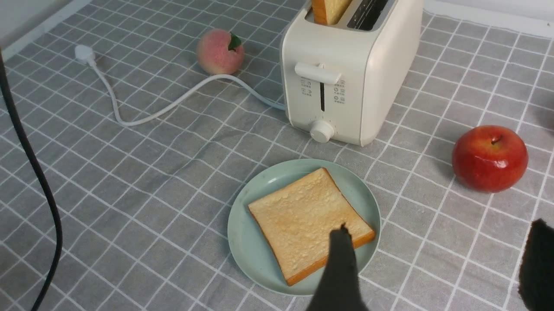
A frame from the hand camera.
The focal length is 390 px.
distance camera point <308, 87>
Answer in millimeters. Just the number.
486
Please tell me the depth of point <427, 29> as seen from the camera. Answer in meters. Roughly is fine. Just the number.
0.70
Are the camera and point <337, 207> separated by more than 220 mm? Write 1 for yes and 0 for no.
1
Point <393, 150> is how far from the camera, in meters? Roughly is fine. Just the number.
0.54
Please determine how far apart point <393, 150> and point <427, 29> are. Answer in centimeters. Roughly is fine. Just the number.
28
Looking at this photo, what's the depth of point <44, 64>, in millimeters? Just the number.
792
